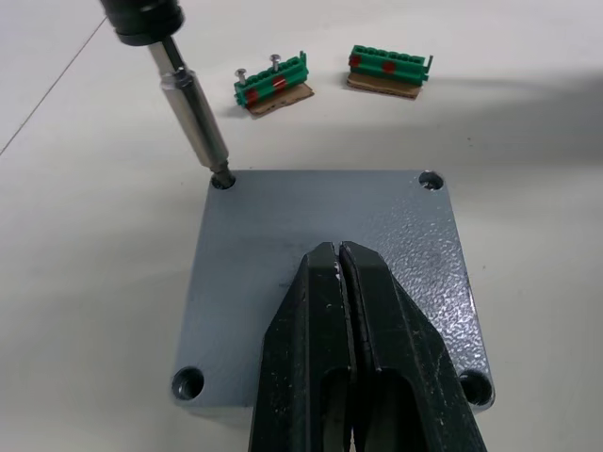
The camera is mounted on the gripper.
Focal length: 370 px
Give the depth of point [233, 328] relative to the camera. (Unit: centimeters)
9.3 cm.
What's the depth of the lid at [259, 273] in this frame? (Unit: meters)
0.102 m.
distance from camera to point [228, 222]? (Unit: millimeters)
112 mm.
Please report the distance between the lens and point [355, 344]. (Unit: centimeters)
6.6 cm.
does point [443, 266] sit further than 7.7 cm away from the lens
Yes.
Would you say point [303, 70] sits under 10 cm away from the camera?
No.
